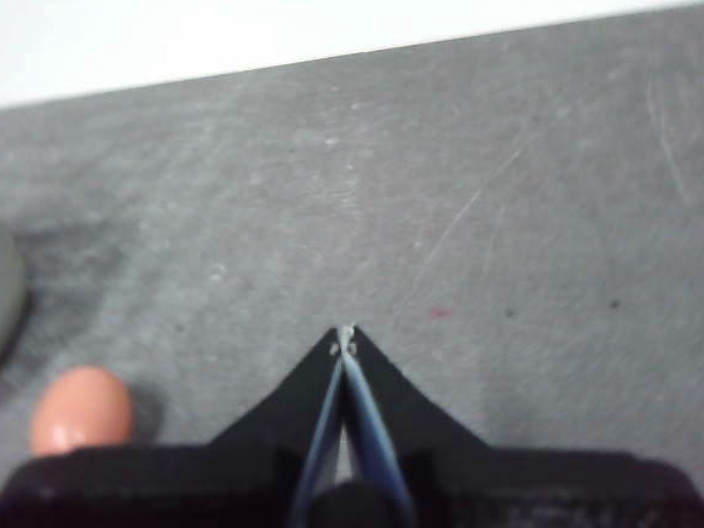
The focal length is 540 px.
Give a pixel on an egg, and its distance along the optical axis in millimeters.
<79, 409>, 232 millimetres
